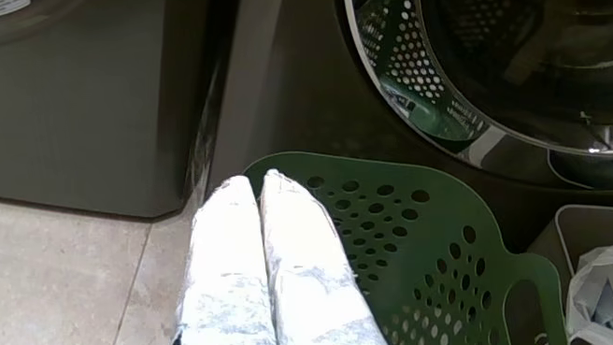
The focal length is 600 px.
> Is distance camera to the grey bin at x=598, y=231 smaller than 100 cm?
yes
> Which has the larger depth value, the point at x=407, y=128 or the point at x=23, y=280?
point at x=23, y=280
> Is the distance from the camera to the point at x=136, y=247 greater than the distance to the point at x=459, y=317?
yes
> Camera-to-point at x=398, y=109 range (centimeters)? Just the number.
66.5
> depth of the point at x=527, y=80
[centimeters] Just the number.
63.9
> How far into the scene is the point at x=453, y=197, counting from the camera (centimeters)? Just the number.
69.0
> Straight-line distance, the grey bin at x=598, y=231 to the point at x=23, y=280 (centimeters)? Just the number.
73.5
